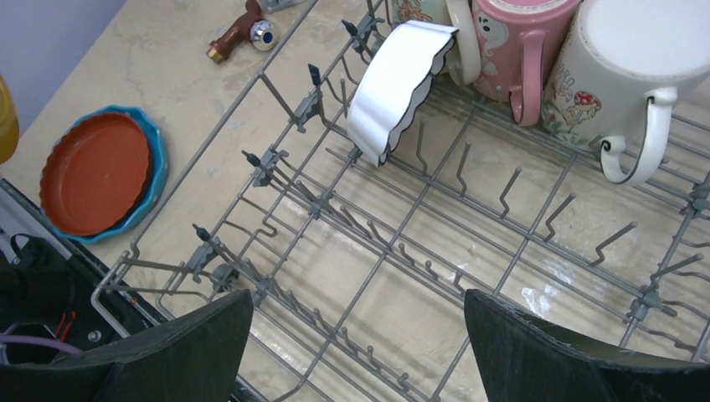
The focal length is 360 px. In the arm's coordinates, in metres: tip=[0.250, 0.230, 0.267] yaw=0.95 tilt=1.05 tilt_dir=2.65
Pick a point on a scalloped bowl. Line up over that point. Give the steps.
Scalloped bowl: at (393, 84)
Going straight down, the gripper lands at: (410, 308)
Offset right in the image ≈ 0.008 m, after correcting for the viewing angle (in raw pixels, the point is left of the landing spot)
Offset up in the image ≈ 0.166 m
Image right, in the arm's axes = (cos(yaw), sin(yaw)) = (cos(0.95), sin(0.95)) = (0.582, 0.813)
Image up, in the arm's axes = (-sin(yaw), cos(yaw)) = (-0.813, 0.582)
Move = offset right · image right + offset up · image up = 0.008 · (0.582, 0.813) + 0.166 · (-0.813, 0.582) = (-0.130, 0.103) m
Target = tip + move = (0.250, 0.230) + (-0.130, 0.103) = (0.120, 0.333) m
Distance to move = √((-0.130)² + 0.103²) = 0.166 m
Lined up already (within 0.02 m)? 0.166 ≥ 0.02, so no
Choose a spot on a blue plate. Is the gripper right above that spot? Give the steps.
Blue plate: at (161, 168)
Going straight down, the gripper lands at: (410, 308)
Offset right in the image ≈ -0.312 m
Offset up in the image ≈ 0.178 m
Image right, in the arm's axes = (cos(yaw), sin(yaw)) = (cos(0.95), sin(0.95)) = (0.582, 0.813)
Image up, in the arm's axes = (-sin(yaw), cos(yaw)) = (-0.813, 0.582)
Move = offset right · image right + offset up · image up = -0.312 · (0.582, 0.813) + 0.178 · (-0.813, 0.582) = (-0.326, -0.150) m
Target = tip + move = (0.250, 0.230) + (-0.326, -0.150) = (-0.076, 0.080) m
Distance to move = √((-0.326)² + (-0.150)²) = 0.359 m
Lined up (within 0.02 m)? 0.359 ≥ 0.02, so no
